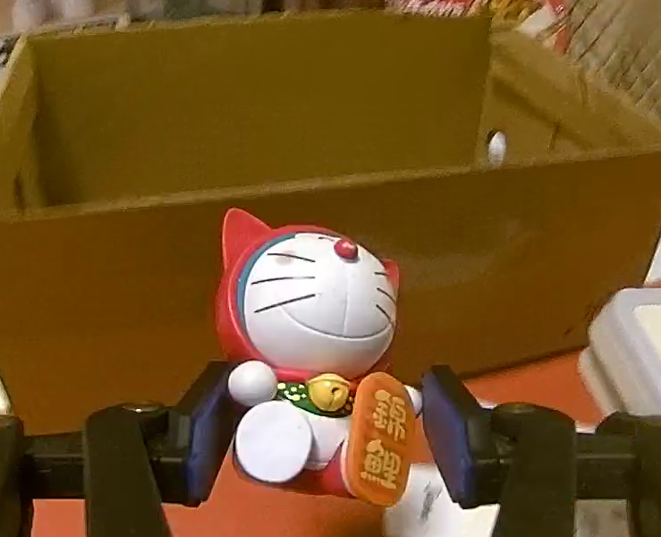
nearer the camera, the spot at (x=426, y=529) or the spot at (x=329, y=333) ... The spot at (x=329, y=333).
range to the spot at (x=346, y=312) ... 5.7 inches.
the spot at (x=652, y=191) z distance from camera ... 11.9 inches.
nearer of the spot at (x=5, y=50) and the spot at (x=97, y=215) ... The spot at (x=97, y=215).
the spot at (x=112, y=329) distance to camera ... 10.2 inches.
